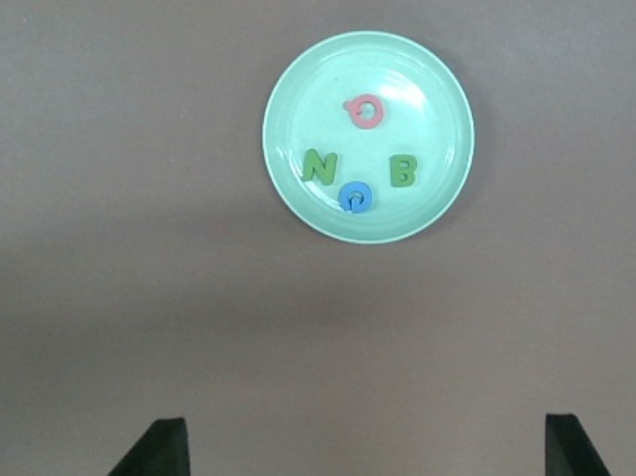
Find the mint green plate and give the pixel.

<436, 113>

